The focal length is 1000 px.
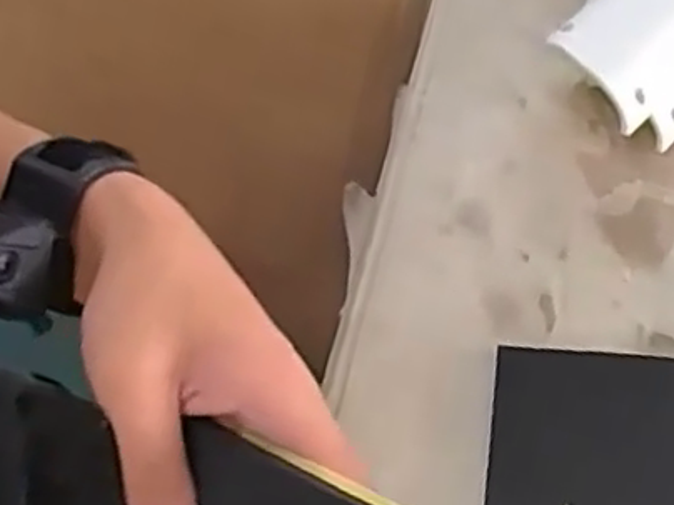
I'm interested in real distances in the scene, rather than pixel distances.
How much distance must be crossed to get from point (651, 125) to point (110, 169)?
0.277 metres

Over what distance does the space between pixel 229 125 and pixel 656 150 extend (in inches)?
10.31

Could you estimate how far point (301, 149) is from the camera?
0.616 m

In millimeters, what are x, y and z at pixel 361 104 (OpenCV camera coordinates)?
(15, -88, 598)

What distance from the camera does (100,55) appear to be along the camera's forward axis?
638 mm

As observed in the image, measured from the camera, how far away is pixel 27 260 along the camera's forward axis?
339 mm

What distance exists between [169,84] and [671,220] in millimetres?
319

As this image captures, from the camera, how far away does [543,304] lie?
18.80 inches

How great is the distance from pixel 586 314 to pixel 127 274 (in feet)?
0.772

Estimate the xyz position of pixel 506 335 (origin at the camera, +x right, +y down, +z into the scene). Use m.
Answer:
(0.081, 0.040, 0.471)

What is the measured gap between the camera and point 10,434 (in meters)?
0.490

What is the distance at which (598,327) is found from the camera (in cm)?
46.7

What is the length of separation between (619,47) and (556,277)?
4.59 inches

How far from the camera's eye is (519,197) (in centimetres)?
50.3

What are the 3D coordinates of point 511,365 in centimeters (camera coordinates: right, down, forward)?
(8.2, 5.3, 45.8)

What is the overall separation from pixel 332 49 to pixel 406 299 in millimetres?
184

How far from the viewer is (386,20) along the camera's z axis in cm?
57.9

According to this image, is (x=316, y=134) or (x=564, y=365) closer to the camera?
(x=564, y=365)

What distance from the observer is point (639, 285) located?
47.5cm
